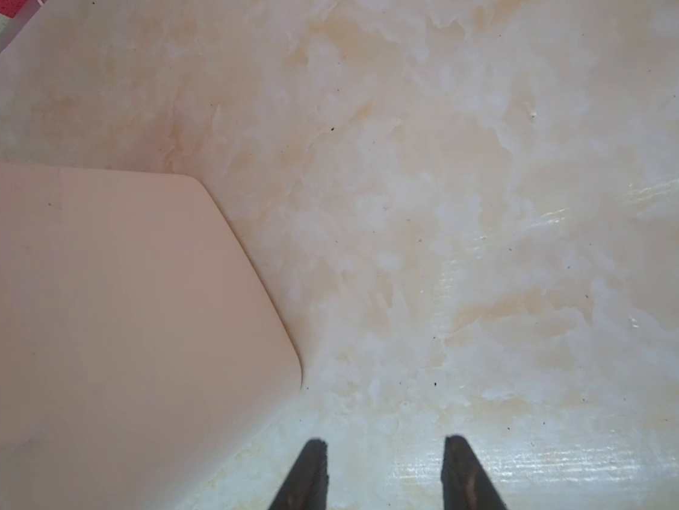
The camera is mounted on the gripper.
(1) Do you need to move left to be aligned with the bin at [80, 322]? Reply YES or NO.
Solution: YES
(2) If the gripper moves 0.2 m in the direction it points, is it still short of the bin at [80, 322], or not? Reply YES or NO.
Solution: NO
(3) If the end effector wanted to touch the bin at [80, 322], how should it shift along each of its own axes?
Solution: left by 0.136 m, down by 0.027 m, forward by 0.084 m
